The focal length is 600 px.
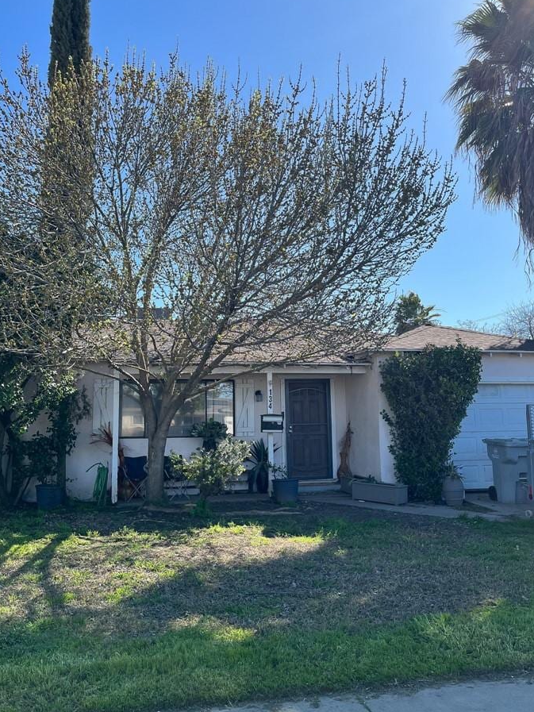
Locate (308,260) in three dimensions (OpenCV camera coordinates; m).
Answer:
(0.59, -1.37, 8.55)

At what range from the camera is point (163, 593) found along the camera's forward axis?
230 inches

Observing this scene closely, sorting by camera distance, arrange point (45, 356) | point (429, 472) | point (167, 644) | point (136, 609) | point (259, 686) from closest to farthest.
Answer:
point (259, 686) < point (167, 644) < point (136, 609) < point (45, 356) < point (429, 472)

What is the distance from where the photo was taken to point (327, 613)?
526cm

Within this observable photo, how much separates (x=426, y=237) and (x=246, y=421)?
6.20 meters

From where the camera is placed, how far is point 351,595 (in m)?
5.75

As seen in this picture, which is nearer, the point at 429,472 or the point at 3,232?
the point at 3,232

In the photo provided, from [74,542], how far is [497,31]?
1264 centimetres

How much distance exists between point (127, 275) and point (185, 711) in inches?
238

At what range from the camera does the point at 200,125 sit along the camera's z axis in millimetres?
8344

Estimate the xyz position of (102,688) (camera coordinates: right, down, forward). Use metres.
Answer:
(-1.04, 2.10, 3.75)

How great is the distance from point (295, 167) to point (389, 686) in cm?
660

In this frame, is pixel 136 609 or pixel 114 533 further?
pixel 114 533

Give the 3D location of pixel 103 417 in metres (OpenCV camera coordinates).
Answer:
(-3.34, 1.26, 12.17)

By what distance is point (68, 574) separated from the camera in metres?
6.49

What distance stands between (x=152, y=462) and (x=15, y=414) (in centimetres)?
259

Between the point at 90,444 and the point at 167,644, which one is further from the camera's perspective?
the point at 90,444

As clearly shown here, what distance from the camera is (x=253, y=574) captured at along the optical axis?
6542mm

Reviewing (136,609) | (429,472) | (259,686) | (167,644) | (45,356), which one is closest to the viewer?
(259,686)

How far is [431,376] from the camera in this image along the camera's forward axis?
11393 mm

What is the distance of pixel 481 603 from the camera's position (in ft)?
18.1

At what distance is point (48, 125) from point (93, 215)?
4.56 feet

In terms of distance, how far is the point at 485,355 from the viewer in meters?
12.6
